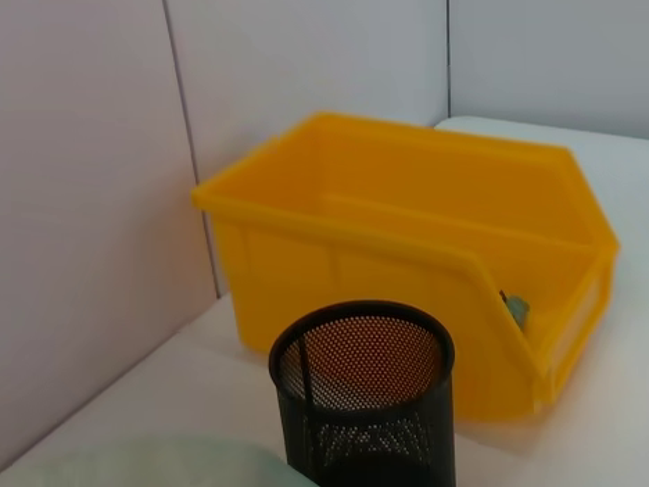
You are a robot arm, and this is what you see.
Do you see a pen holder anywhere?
Yes.
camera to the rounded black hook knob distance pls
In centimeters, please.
Not visible.
